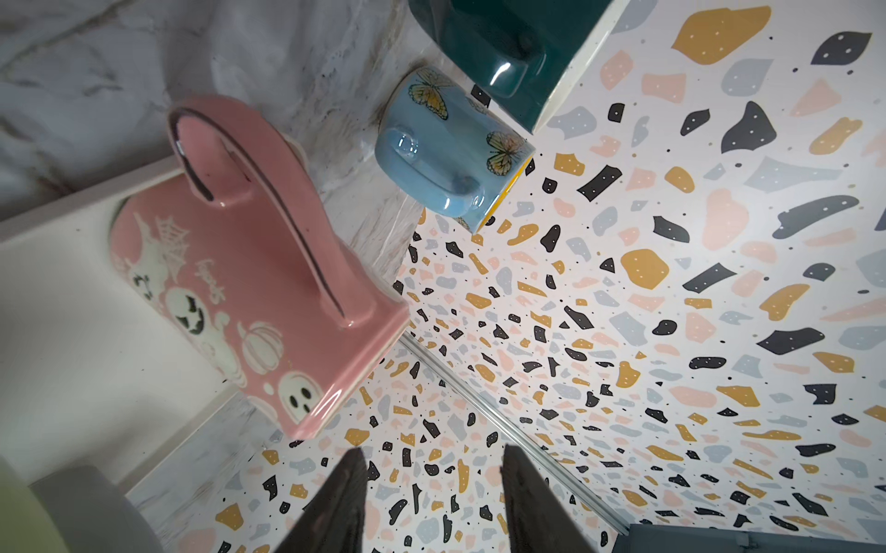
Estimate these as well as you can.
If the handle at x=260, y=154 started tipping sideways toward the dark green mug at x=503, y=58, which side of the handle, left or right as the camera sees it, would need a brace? right
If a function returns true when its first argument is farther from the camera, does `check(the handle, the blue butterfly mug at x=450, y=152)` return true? no
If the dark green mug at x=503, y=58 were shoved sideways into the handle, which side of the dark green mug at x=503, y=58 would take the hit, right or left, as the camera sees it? left
